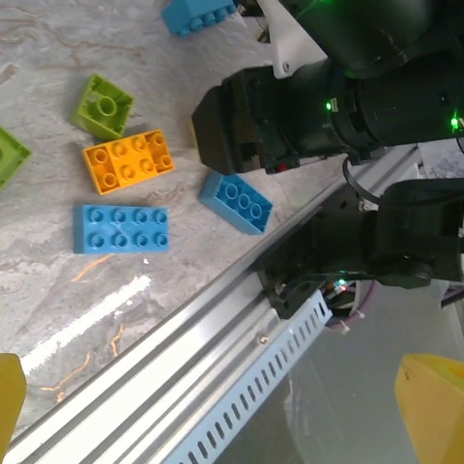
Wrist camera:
Input: If this image is rotated 90 degrees counterclockwise, would the lime brick located at column 104, row 105 end up above or below the gripper?
Output: Below
Input: Which of the blue brick located at column 123, row 229 or the lime brick located at column 104, row 105 would a wiper moving upward from the image's bottom border reach sooner?
Output: The blue brick
Input: Sliding the orange brick located at column 129, row 160 straight sideways out of the frame, which way is the longer trip, left or right?
Output: Right
